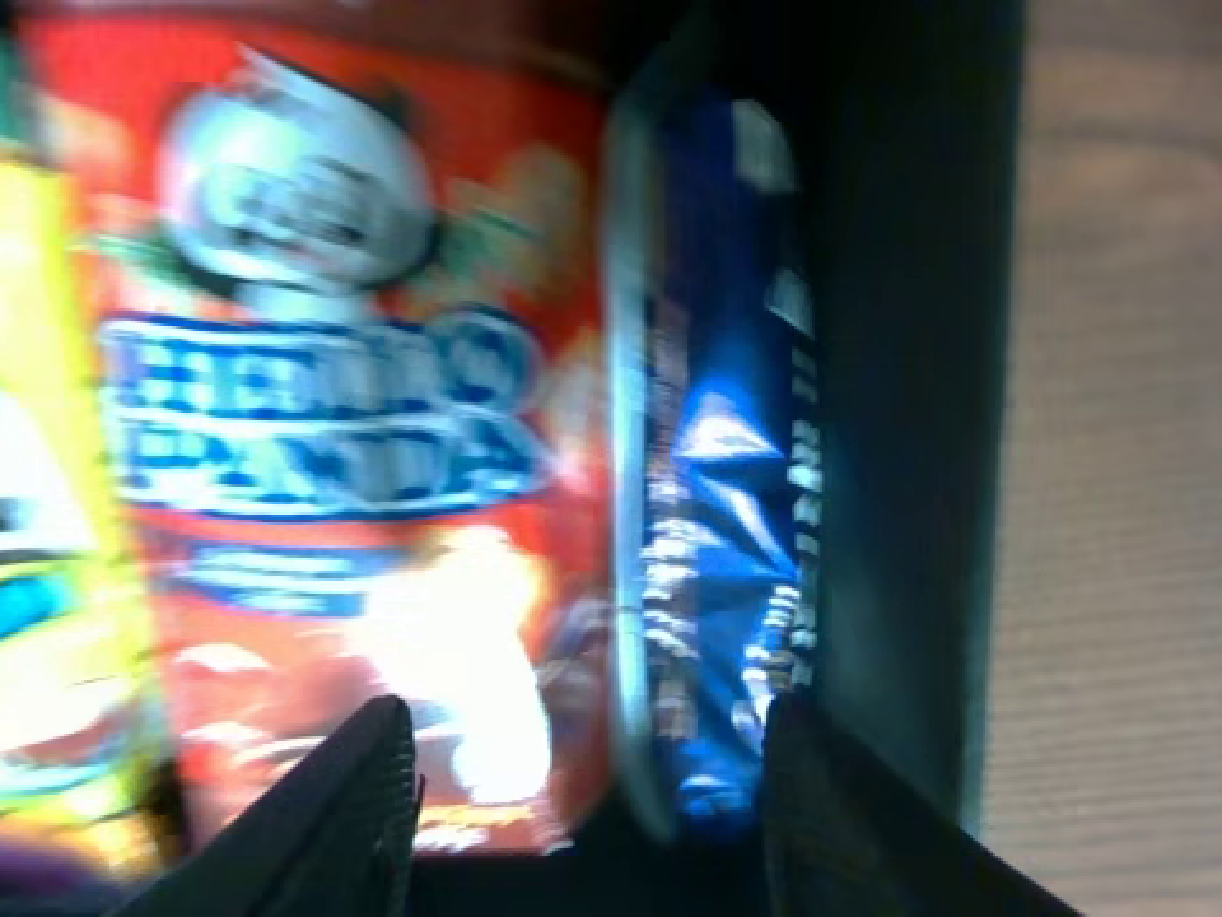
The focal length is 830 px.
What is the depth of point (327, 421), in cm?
10.8
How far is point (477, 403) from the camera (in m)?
0.109
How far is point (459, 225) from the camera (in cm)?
10.3
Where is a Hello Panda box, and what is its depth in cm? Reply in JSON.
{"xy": [329, 154], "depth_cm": 9.9}
